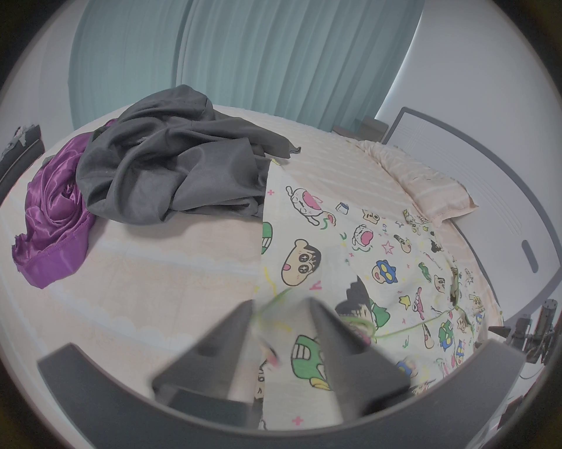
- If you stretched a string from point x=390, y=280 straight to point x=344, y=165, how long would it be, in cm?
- 41.1 cm
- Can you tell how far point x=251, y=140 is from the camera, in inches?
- 9.1 in
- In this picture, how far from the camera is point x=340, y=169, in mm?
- 426 mm
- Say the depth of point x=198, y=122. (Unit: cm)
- 16.2 cm
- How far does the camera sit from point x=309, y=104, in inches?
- 41.5 in
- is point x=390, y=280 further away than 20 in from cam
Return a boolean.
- False
